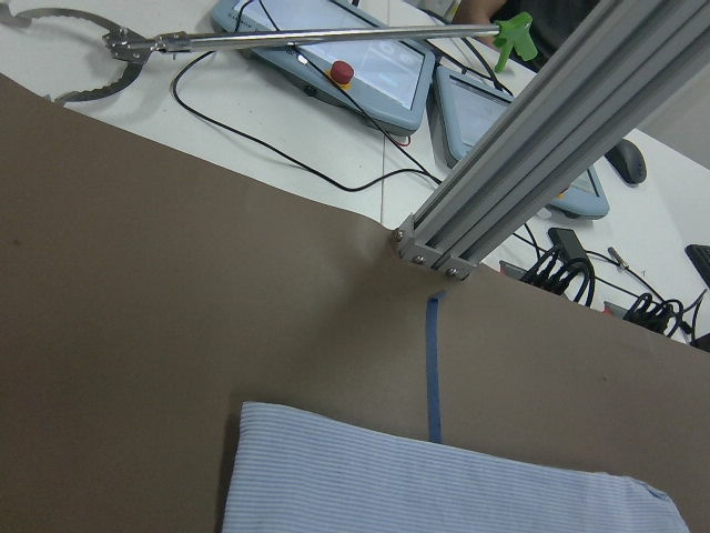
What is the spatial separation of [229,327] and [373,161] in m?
0.386

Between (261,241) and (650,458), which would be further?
(650,458)

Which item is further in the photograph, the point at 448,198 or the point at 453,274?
the point at 453,274

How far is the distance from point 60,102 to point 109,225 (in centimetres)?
23.3

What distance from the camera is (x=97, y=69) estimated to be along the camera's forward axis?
1.719 ft

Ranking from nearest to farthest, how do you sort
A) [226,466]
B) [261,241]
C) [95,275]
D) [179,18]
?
[226,466] → [95,275] → [261,241] → [179,18]

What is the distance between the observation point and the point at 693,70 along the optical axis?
27.6 cm

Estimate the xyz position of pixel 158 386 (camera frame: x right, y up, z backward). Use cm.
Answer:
(-10.8, -6.4, -28.3)

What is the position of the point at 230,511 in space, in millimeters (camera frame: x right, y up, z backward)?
(-64, -124, -265)

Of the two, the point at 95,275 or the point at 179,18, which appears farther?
the point at 179,18

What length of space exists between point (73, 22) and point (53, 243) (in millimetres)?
367

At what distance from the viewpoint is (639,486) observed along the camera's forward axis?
0.394 meters

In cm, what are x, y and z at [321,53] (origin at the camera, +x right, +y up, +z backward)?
(-4.5, 28.0, -67.0)

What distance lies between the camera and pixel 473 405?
0.377m

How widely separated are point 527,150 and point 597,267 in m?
0.481

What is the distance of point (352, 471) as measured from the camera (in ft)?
0.999

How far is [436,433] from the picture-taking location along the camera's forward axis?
35.1cm

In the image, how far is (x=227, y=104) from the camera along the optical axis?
0.588 m

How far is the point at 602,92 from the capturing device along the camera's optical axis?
28.8 cm

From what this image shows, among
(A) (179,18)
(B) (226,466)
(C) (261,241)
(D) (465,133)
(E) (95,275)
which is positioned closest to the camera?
(B) (226,466)

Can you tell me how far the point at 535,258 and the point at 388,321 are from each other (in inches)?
14.69

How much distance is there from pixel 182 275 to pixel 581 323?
0.367m

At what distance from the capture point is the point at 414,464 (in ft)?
1.065
